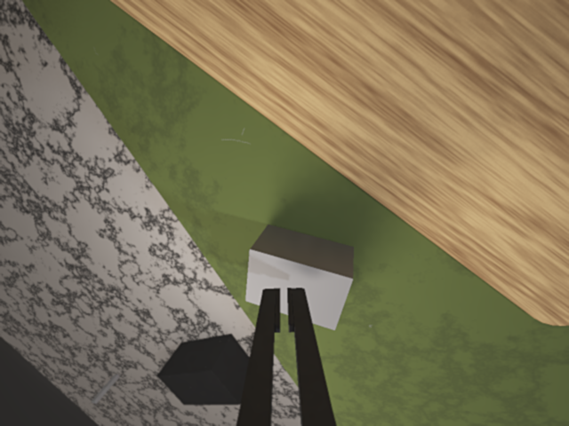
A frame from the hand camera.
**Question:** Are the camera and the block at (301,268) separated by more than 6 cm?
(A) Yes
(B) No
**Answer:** (A) Yes

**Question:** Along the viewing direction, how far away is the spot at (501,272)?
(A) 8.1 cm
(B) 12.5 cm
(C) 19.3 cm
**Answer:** (B) 12.5 cm

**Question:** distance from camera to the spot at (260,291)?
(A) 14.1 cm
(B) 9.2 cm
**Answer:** (A) 14.1 cm

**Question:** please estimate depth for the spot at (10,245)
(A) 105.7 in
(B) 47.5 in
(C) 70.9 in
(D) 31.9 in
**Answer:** (C) 70.9 in

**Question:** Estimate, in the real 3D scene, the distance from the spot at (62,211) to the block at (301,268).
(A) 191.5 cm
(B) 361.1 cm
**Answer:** (A) 191.5 cm

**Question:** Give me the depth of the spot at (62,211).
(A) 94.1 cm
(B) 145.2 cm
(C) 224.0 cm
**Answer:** (B) 145.2 cm

